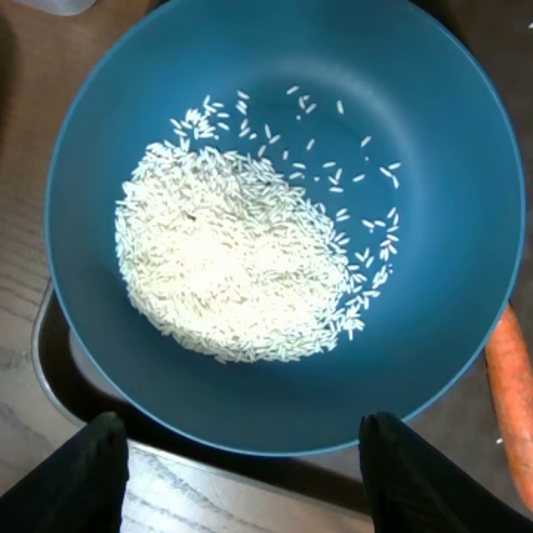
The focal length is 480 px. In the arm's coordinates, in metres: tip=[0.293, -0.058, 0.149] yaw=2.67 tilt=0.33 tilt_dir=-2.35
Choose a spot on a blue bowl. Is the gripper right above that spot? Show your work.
Blue bowl: pixel (367, 54)
Going straight down, the gripper lands at: (212, 295)
Error right in the picture ~ 0.068 m
Error up in the picture ~ 0.112 m
Picture right, in the arm's axes = (cos(yaw), sin(yaw)) = (cos(2.67), sin(2.67)) = (-0.891, 0.454)
Picture up, in the arm's axes = (-sin(yaw), cos(yaw)) = (-0.454, -0.891)
Move = error right * picture right + error up * picture up = 0.068 * (-0.891, 0.454) + 0.112 * (-0.454, -0.891) = (-0.111, -0.069) m
Target = tip + move = (0.293, -0.058) + (-0.111, -0.069) = (0.182, -0.127) m
Length of the move = sqrt((-0.111)**2 + (-0.069)**2) = 0.131 m
Lined up (within 0.02 m)? 0.131 >= 0.02, so no
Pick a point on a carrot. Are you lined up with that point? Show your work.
Carrot: pixel (532, 444)
Going straight down, the gripper lands at: (212, 295)
Error right in the picture ~ 0.168 m
Error up in the picture ~ -0.078 m
Picture right, in the arm's axes = (cos(yaw), sin(yaw)) = (cos(2.67), sin(2.67)) = (-0.891, 0.454)
Picture up, in the arm's axes = (-sin(yaw), cos(yaw)) = (-0.454, -0.891)
Move = error right * picture right + error up * picture up = 0.168 * (-0.891, 0.454) + (-0.078) * (-0.454, -0.891) = (-0.114, 0.146) m
Target = tip + move = (0.293, -0.058) + (-0.114, 0.146) = (0.179, 0.088) m
Length of the move = sqrt((-0.114)**2 + 0.146**2) = 0.185 m
Lined up (within 0.02 m)? 0.185 >= 0.02, so no
